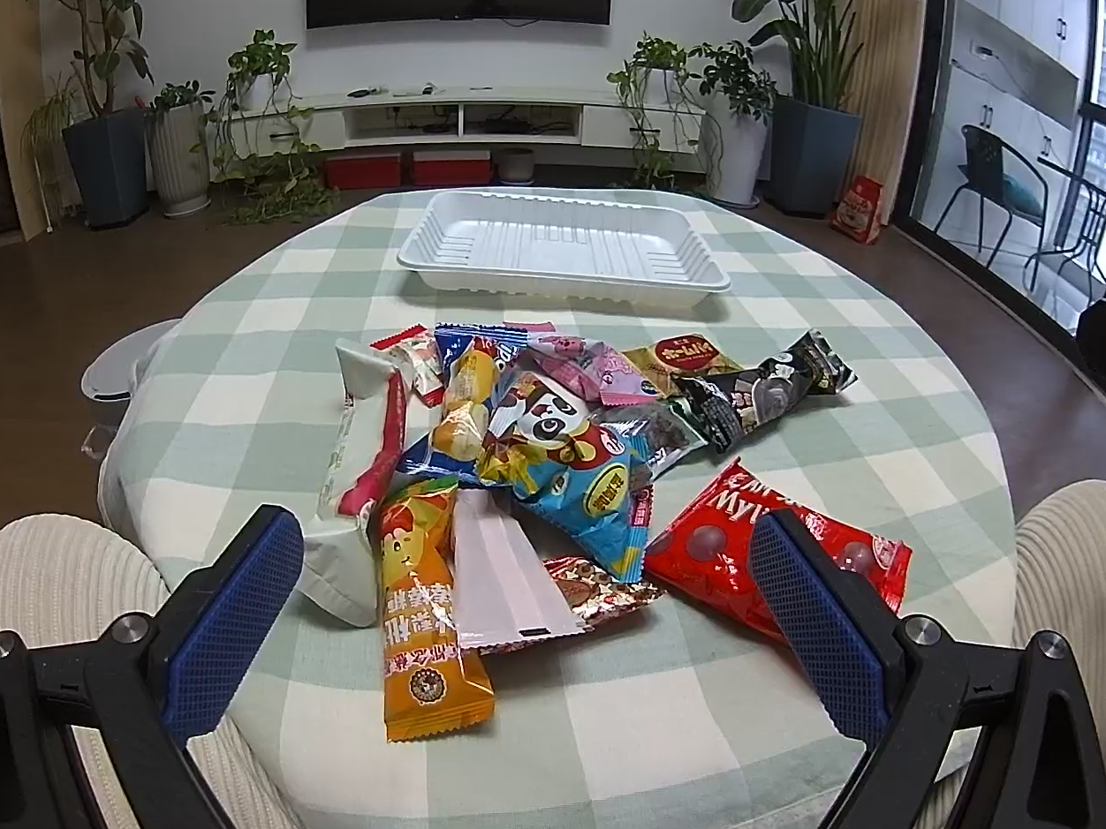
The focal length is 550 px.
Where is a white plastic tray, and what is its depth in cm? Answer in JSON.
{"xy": [475, 239], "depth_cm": 54.1}
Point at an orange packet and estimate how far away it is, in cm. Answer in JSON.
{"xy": [435, 686], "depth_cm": 16.3}
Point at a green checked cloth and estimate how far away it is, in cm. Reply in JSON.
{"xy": [662, 754], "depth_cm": 15.3}
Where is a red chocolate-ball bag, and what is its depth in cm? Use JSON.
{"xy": [700, 554], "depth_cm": 20.6}
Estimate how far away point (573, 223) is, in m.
0.580
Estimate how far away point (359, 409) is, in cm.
25.9
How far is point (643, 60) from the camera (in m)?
2.162
